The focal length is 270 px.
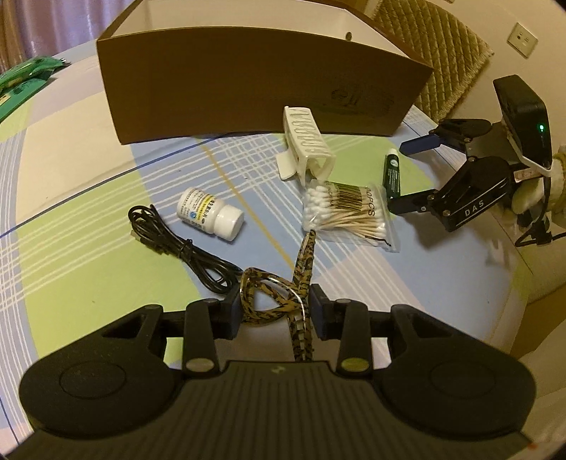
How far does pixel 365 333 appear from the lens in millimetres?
77

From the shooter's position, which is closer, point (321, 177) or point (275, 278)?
point (275, 278)

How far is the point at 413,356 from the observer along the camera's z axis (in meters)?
0.059

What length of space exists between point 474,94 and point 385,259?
0.780 meters

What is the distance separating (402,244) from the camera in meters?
0.229

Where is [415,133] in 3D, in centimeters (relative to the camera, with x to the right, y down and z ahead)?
(19.9, -14.3, 34.2)

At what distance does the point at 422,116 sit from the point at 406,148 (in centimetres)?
16.1

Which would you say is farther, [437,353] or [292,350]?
[292,350]

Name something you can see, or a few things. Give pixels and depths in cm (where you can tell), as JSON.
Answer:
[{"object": "white pill bottle", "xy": [212, 214], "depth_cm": 18.0}, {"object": "brown cardboard box", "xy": [248, 91], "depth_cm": 21.4}, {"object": "white plastic holder", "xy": [306, 145], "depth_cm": 20.8}, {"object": "black cable", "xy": [177, 244]}]

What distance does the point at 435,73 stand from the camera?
2.014 ft

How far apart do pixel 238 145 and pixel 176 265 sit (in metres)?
0.136

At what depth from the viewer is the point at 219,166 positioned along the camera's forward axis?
23.6 cm

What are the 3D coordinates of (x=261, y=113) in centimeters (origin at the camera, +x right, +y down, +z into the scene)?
(-2.1, -11.5, 24.2)

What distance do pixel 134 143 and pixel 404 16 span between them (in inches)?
34.91

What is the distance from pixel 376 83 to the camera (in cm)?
23.3

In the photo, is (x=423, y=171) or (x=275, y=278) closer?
(x=275, y=278)

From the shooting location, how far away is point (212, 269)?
173mm

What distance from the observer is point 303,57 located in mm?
192
